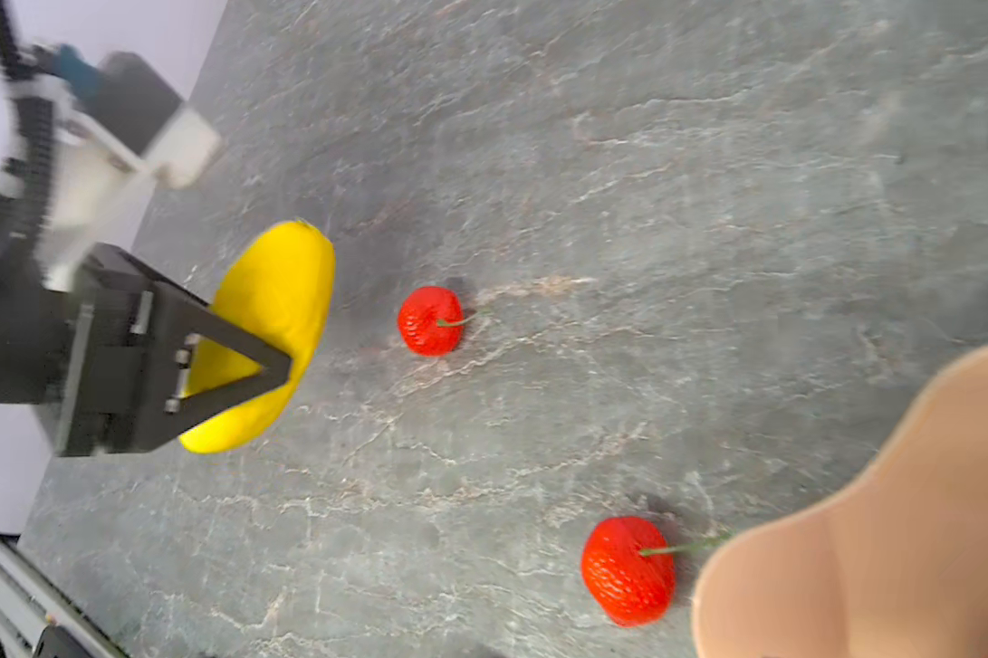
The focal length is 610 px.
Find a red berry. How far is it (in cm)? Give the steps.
Location: (428, 321)
Edge pixels: (398, 321), (465, 321)
Size in the image = 465 - 398 = 67 px
Actual size ≈ 3.9 cm
Distance from the camera = focal length × actual size / size in the image = 610 × 3.9 / 67 = 35.5 cm
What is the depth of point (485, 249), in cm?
37.6
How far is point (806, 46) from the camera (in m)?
0.295
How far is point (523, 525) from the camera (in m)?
0.304
